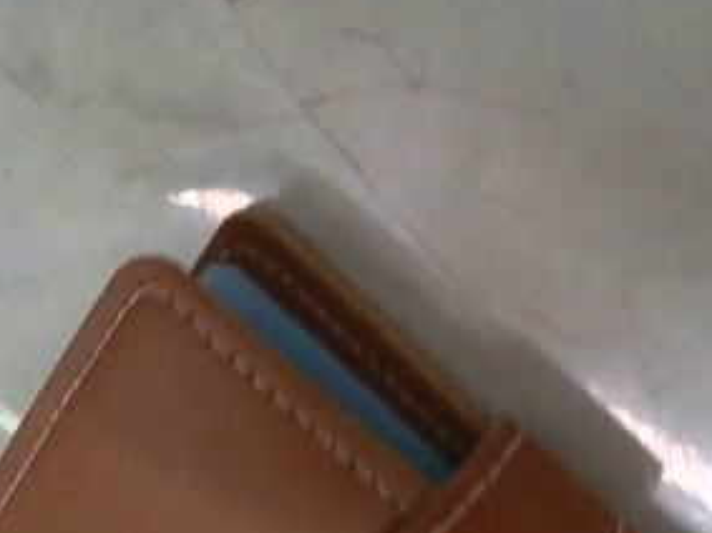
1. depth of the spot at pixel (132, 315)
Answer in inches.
Depth: 4.5 inches.
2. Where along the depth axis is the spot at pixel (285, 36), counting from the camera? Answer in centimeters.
11.7 centimeters from the camera.
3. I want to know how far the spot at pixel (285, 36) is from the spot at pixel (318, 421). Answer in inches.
It's about 1.7 inches.
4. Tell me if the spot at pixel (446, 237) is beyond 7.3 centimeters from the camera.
yes
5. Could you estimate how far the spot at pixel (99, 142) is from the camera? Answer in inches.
It's about 5.2 inches away.
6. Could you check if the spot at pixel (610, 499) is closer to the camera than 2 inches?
no
